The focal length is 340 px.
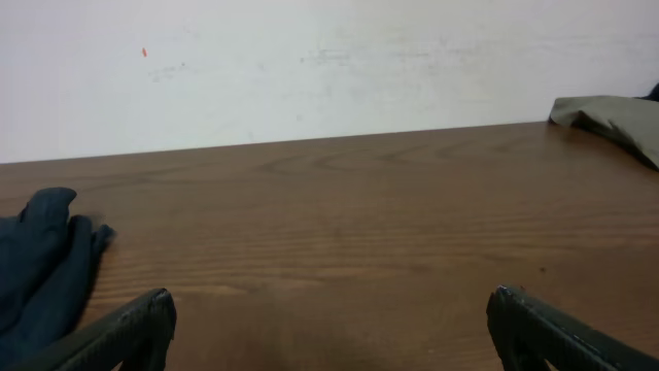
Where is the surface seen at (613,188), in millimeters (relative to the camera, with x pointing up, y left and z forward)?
(-3, -382, 449)

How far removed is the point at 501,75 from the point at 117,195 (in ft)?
2.160

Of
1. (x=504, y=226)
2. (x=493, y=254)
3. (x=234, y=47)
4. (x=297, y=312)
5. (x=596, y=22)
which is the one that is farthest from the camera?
(x=596, y=22)

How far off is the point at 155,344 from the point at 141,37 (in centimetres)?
54.7

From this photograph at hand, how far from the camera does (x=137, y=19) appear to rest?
486 mm

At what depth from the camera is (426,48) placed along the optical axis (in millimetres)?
557

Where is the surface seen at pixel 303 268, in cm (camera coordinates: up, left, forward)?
(-8.4, 2.9, 34.1)

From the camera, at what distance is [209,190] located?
47.7 cm

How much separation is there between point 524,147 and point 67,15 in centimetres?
73.3

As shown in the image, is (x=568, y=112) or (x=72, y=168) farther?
(x=568, y=112)

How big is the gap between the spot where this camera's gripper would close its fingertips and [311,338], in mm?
200

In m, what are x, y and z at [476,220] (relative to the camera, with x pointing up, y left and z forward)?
(-0.041, -0.173, 0.399)

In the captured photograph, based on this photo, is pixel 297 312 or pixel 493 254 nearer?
pixel 297 312

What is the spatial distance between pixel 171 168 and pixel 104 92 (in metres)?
0.162

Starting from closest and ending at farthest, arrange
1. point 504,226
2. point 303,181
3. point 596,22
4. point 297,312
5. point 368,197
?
point 297,312 → point 504,226 → point 368,197 → point 303,181 → point 596,22

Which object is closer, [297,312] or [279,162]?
[297,312]

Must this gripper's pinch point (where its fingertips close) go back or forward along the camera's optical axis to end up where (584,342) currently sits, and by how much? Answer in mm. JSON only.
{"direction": "back", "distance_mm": 34}

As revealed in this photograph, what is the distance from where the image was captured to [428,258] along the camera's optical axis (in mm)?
347

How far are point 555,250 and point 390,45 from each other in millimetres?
384

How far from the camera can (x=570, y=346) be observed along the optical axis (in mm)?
64

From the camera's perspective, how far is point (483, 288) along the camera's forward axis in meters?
0.312

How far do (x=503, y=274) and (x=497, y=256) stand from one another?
26 mm

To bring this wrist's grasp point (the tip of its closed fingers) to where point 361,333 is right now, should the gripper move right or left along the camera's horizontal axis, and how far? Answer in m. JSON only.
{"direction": "right", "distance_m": 0.026}

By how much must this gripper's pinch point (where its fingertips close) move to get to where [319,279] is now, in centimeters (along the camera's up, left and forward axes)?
(-5.8, 1.1, 23.2)

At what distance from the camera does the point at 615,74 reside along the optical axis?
2.041 feet

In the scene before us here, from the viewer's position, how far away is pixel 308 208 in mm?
431

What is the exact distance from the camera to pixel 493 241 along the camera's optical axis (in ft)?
1.201
